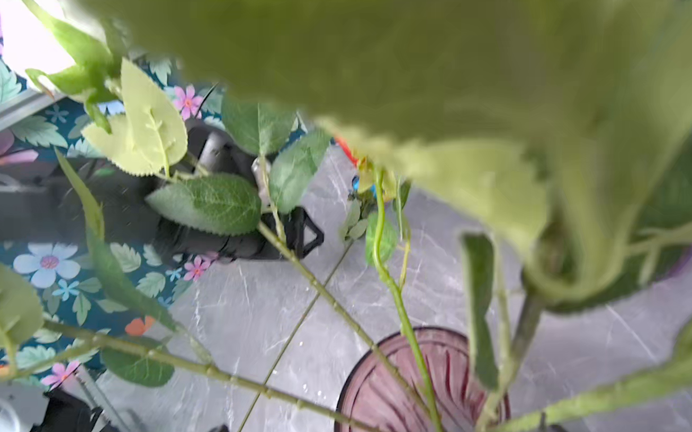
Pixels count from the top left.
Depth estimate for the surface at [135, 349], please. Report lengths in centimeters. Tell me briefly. Looks like 16 cm.
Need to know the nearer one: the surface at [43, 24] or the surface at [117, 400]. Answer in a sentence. I'd say the surface at [43, 24].
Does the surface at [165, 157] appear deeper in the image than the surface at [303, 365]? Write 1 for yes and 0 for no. 0
